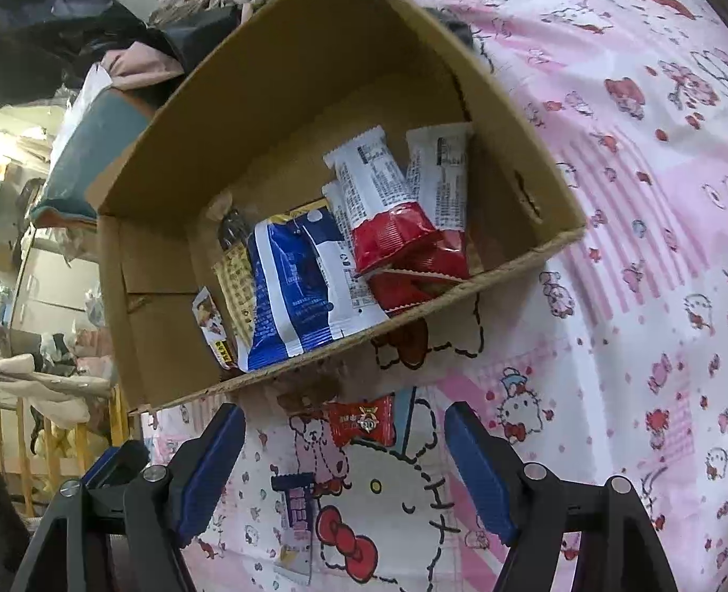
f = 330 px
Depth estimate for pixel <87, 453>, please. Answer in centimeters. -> ~107.4 cm
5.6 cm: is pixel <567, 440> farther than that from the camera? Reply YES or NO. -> YES
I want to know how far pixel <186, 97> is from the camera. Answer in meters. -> ~0.160 m
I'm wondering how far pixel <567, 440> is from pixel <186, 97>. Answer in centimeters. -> ~29.5 cm
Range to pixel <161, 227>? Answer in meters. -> ~0.269 m
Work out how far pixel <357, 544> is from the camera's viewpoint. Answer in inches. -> ~6.5 in
